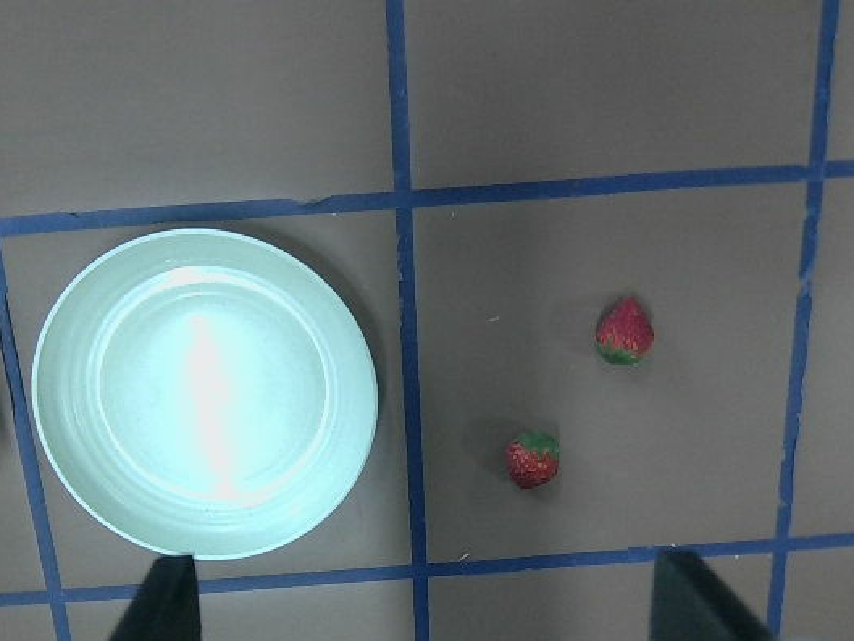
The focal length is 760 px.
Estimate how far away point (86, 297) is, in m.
0.42
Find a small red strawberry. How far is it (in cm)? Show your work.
Pixel: (530, 452)
Opposite edges: (531, 431), (531, 486)
Size in pixels = 486 − 431 = 55 px
Actual size ≈ 3.3 cm
Distance = focal length × actual size ÷ size in pixels = 760 × 3.3 ÷ 55 = 45.6 cm
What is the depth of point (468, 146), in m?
0.42
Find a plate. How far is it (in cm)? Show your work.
Pixel: (204, 388)
Opposite edges: (35, 369), (375, 418)
Size in pixels = √((375 − 35)² + (418 − 369)²) = 344 px
Actual size ≈ 19.6 cm
Distance = focal length × actual size ÷ size in pixels = 760 × 19.6 ÷ 344 = 43.3 cm
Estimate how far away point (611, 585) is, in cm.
50.3
